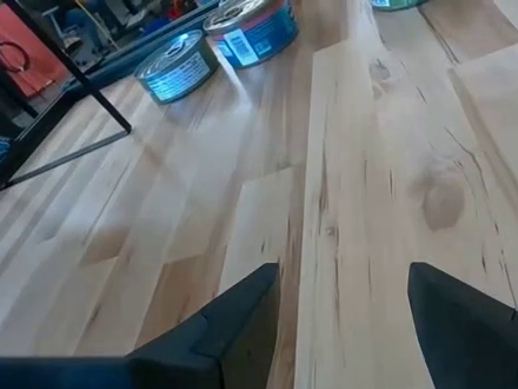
Question: To aim straight at the blue tin @ (250,27), how far up or down in the gripper frame should the gripper travel (millimetres)? Format: JSON Use signs: + is up.
Answer: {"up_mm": 96}

Question: Horizontal and vertical move so the jaws point at the green-labelled tin @ (179,66) (millimetres)? Format: JSON Positive means right and up.
Answer: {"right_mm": -143, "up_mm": 65}

Question: How far is the blue tin @ (250,27) laterally from where the fingertips are (millimetres)? Format: JSON Use signs: + is right.
Answer: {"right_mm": -68}

Question: How far to go forward till I'm level with the green-labelled tin @ (179,66) (millimetres)? Format: JSON
Answer: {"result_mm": 301}

Question: How far does the arm still need to advance before the fingertips are even with the blue tin @ (250,27) (millimetres)? Format: JSON
Answer: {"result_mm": 272}

